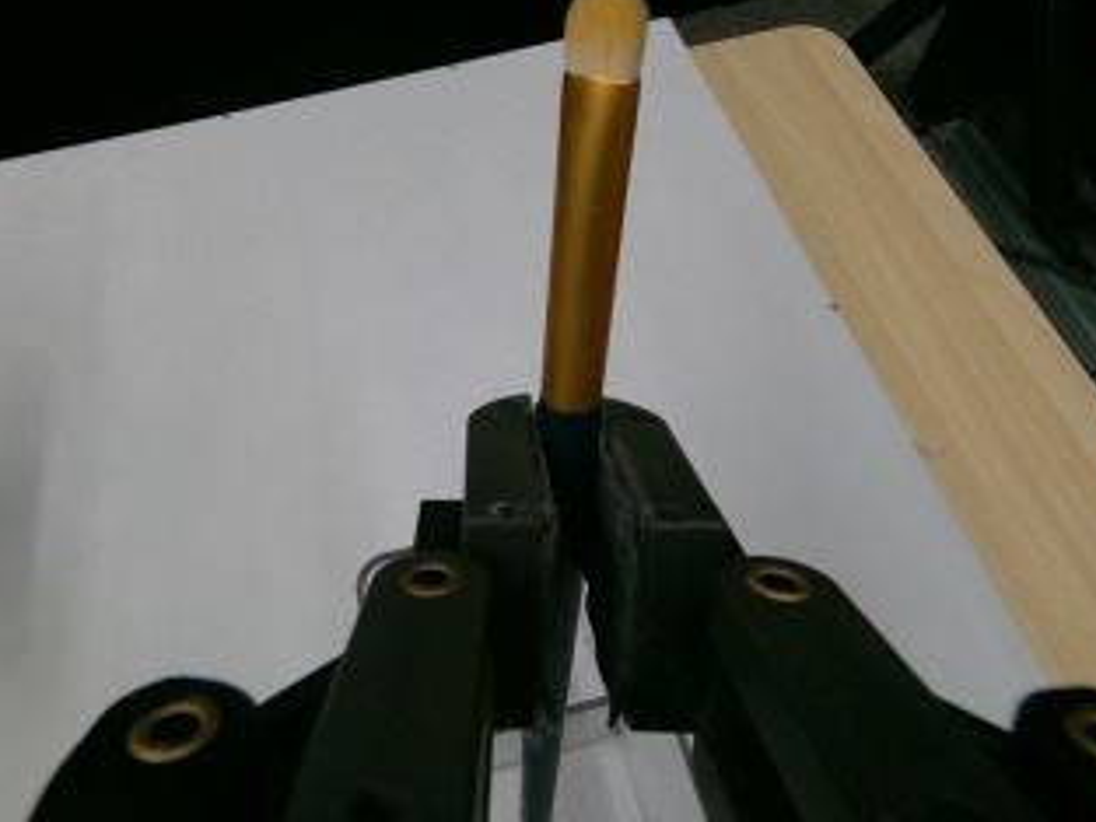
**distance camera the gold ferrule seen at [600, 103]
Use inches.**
Around 3 inches.

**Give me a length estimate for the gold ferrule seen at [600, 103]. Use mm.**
Best guess, 36 millimeters.

